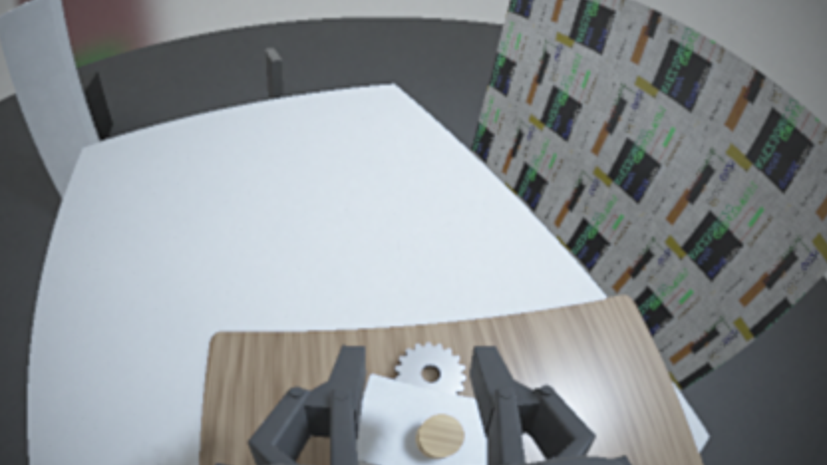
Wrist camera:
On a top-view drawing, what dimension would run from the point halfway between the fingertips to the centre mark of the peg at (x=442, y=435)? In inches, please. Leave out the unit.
1.2
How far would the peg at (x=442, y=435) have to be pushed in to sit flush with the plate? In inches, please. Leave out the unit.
0.4
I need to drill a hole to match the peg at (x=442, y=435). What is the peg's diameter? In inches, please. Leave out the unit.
0.9
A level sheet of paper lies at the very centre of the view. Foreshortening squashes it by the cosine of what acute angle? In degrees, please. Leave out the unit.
45
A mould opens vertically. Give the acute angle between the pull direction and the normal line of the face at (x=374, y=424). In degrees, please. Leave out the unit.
0
